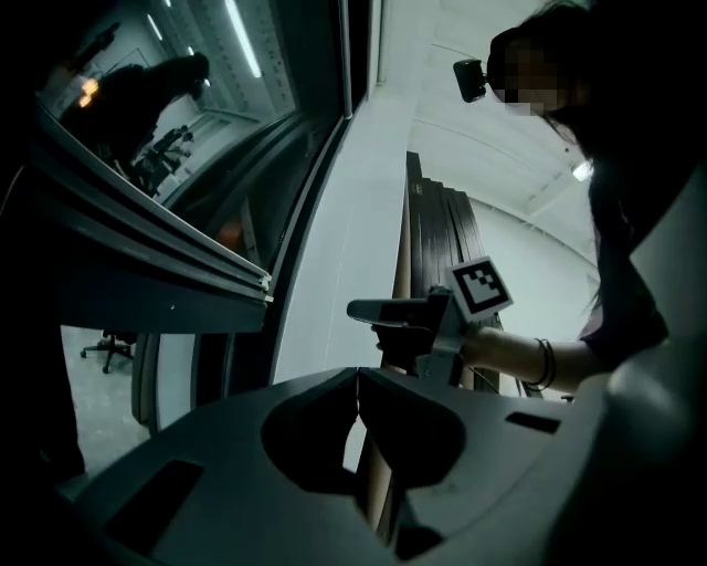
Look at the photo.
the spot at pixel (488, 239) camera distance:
1.555 metres.
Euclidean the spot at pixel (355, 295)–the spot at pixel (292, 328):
0.178 metres.
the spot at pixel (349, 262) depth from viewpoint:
0.436 metres.
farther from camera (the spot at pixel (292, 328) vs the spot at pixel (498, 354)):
The spot at pixel (292, 328).
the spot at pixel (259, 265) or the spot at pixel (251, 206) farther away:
The spot at pixel (259, 265).
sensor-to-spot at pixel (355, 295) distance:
0.419 metres.
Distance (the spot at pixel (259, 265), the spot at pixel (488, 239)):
2.170 metres.
